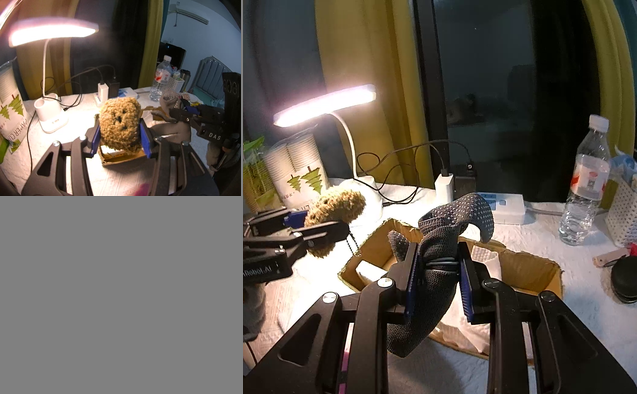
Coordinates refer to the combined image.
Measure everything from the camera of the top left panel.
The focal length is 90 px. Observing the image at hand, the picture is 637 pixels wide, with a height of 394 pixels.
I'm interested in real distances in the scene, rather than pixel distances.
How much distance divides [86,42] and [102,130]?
2.192 ft

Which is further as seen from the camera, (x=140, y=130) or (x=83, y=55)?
(x=83, y=55)

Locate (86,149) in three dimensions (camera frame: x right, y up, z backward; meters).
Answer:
(-0.028, -0.045, -0.067)

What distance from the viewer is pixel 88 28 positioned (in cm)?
11.8

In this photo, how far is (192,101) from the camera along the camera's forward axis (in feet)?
1.393

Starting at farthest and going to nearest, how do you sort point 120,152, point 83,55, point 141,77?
point 141,77, point 83,55, point 120,152

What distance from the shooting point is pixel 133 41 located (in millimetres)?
821

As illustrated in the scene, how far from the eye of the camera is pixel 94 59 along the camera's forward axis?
2.230ft

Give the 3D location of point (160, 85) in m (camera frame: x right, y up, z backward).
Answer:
(0.182, 0.051, -0.379)

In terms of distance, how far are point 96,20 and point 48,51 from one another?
46.9 centimetres

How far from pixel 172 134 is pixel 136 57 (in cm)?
95.2

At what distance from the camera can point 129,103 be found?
4.45 inches

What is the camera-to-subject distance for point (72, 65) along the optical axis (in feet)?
1.906

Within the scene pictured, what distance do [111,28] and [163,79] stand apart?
2.032 feet

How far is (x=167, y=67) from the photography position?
338 mm

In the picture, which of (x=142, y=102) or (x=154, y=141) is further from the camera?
(x=142, y=102)

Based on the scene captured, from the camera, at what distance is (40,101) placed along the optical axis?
8.21 inches
